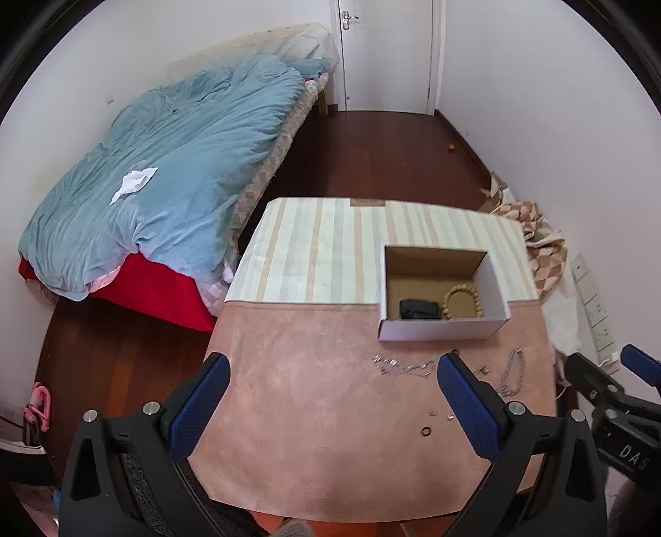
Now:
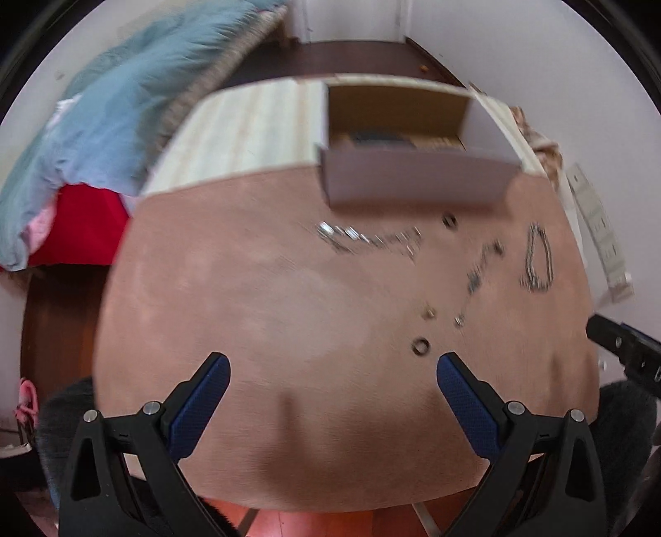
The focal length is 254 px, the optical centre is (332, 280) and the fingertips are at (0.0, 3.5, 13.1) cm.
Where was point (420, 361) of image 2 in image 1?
[424, 439]
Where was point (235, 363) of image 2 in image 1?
[311, 437]
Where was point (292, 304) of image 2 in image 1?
[350, 404]
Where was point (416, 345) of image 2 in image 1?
[423, 430]
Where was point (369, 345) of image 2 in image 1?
[394, 430]
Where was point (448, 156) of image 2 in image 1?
[459, 324]
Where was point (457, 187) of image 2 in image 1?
[463, 334]
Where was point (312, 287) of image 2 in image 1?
[363, 394]
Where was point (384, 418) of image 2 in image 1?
[399, 470]
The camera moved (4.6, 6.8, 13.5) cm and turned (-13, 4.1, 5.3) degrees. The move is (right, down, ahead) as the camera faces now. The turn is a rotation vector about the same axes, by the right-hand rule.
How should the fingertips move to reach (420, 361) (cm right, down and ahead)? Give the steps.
In image 1: (424, 439)
Lens distortion: too large to triangulate
Estimated depth ≈ 17.5 cm
Right of the camera ≈ 6.6 cm
Down from the camera ≈ 6.0 cm
From the fingertips = (right, down, depth) - fingertips = (6.6, 6.0, 17.5) - (0.0, 3.5, 13.1) = (6.6, 2.5, 4.4) cm
If I closed now, would that point be between the fingertips? no
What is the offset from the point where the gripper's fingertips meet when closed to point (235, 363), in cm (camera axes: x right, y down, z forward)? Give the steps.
In image 1: (311, 437)
Lens distortion: too large to triangulate
Estimated depth ≈ 18.0 cm
Right of the camera ≈ -7.5 cm
Down from the camera ≈ 6.4 cm
From the fingertips = (right, down, depth) - fingertips = (-7.5, 6.4, 18.0) - (0.0, 3.5, 13.1) = (-7.5, 2.9, 4.9) cm
If I closed now, would that point be between the fingertips? no
